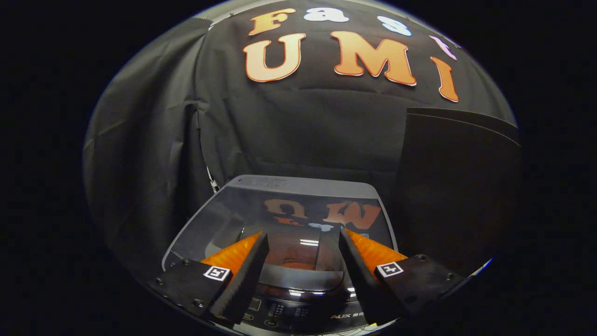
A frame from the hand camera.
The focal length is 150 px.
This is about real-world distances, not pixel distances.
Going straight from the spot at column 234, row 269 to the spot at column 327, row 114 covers 22.8 inches.
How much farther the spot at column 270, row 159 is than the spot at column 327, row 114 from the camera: 5.6 inches.
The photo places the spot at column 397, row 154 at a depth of 20.4 inches.
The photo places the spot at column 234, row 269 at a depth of 3.2 inches.
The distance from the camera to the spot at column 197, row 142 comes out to 25.9 inches.
